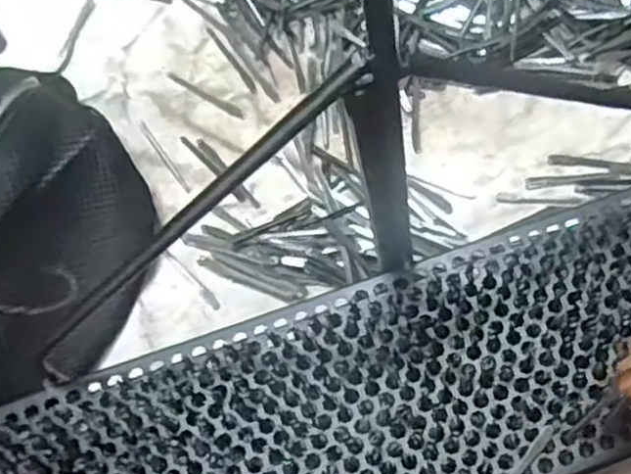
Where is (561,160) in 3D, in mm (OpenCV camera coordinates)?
(174, -54, 478)

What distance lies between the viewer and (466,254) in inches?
15.38

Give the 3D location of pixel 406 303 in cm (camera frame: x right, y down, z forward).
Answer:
(5.2, 3.8, 38.3)

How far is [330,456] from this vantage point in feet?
1.155

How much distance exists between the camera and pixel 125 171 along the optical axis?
515mm

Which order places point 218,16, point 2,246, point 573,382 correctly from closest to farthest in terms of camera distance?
point 573,382
point 2,246
point 218,16

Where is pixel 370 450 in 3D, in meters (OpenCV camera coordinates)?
(0.029, 0.112, 0.350)

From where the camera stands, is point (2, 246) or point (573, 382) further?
point (2, 246)

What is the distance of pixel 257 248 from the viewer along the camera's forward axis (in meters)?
0.481

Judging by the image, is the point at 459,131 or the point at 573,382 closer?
the point at 573,382

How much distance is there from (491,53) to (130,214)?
28.2 cm

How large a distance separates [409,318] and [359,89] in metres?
0.158

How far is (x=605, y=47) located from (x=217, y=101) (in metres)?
0.288

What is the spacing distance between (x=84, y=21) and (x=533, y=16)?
0.340 m

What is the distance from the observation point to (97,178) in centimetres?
50.0

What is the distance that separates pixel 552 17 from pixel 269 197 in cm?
25.0

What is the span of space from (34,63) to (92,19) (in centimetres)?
5.6

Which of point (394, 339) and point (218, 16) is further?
point (218, 16)

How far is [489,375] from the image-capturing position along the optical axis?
0.356 meters

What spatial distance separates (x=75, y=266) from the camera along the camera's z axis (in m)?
0.505

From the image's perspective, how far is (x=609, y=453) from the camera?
32.9cm

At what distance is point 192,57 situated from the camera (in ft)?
1.865

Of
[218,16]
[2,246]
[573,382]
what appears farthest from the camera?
[218,16]
